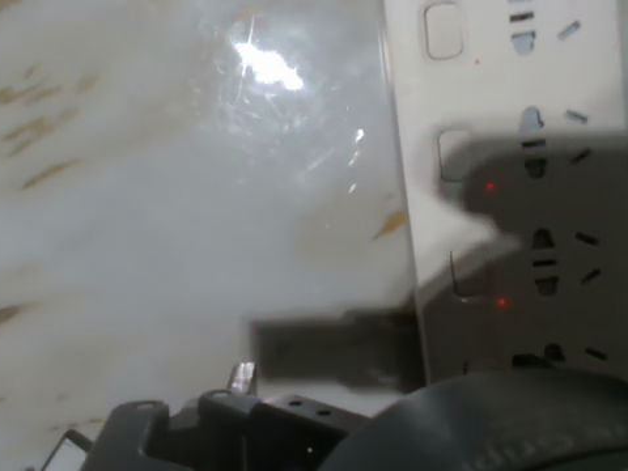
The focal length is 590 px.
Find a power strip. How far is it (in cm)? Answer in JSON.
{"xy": [506, 69], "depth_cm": 20.0}
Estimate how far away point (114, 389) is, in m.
0.27
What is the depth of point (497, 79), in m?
0.20
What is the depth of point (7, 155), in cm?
25.3
